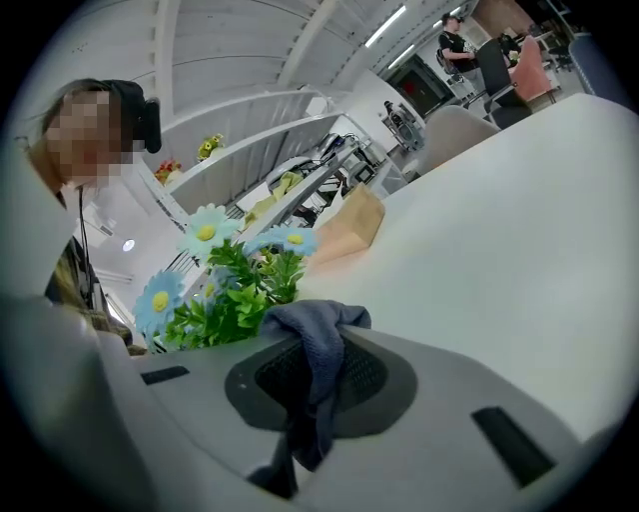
Please tell me the depth of the spot at pixel [389, 169] as seen from the camera.
A) 84.5 centimeters B) 153.2 centimeters C) 278.1 centimeters D) 46.5 centimeters
=> B)
Please tell me the depth of the spot at pixel [419, 319] as seen from the camera.
A) 11.6 centimeters B) 4.3 centimeters C) 7.1 centimeters D) 2.6 centimeters
=> A)
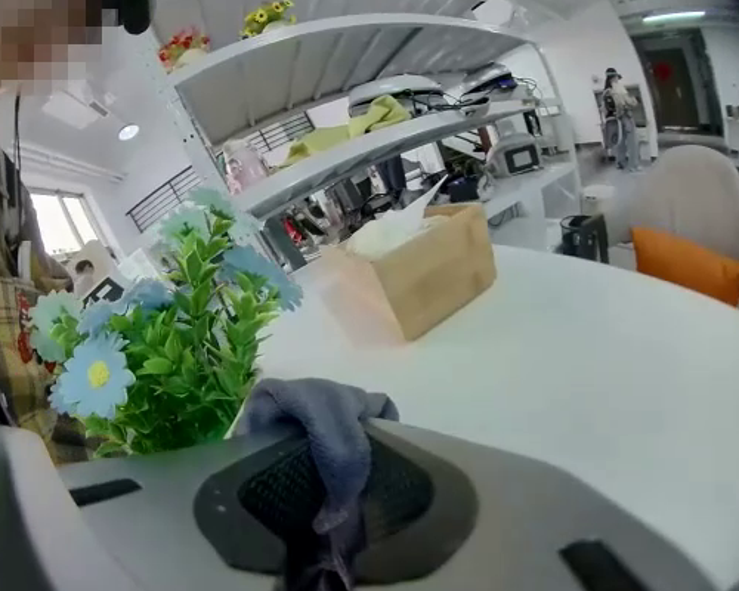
Please tell me the depth of the spot at pixel [144, 250] as seen from the camera.
A) 717.4 centimeters B) 313.9 centimeters C) 207.6 centimeters D) 474.5 centimeters
=> B)
Please tell me the depth of the cloth seen at [312, 414] as seen from the camera.
A) 12.7 centimeters B) 8.1 centimeters C) 19.9 centimeters
=> B)
